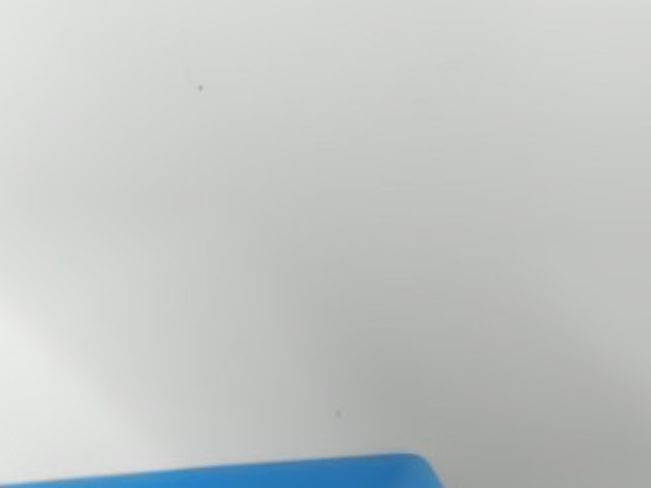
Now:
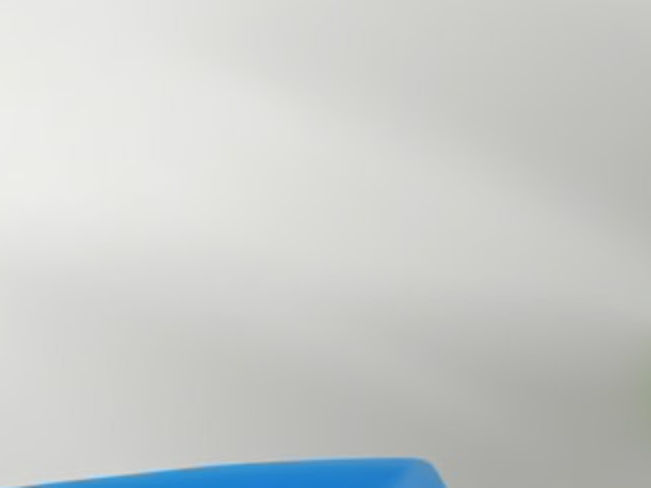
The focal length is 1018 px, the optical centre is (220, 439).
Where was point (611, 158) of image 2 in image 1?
out of view
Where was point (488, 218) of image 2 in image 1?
out of view
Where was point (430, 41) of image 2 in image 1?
out of view
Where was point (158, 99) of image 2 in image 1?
out of view
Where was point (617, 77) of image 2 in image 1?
out of view
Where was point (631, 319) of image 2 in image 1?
out of view
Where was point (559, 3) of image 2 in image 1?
out of view
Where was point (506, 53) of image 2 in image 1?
out of view
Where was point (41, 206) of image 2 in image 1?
out of view
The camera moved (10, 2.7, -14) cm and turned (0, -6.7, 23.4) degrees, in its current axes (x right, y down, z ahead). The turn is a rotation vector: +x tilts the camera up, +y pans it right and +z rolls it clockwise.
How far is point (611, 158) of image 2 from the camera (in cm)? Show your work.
In image 1: out of view, so can't triangulate
Estimated depth ≈ 24.3 cm
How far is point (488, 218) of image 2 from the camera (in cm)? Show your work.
In image 1: out of view, so can't triangulate
Estimated depth ≈ 24.7 cm
